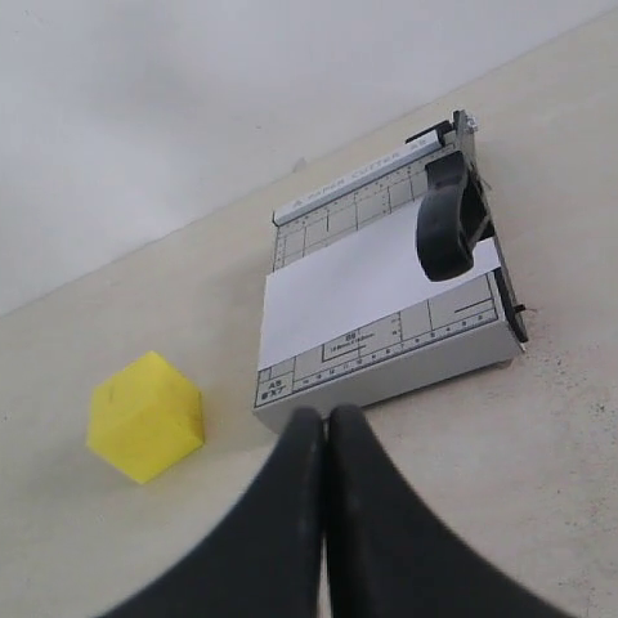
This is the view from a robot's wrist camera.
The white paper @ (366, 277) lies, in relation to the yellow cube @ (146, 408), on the right side of it in the image.
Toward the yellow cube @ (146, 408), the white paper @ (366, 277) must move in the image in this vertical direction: down.
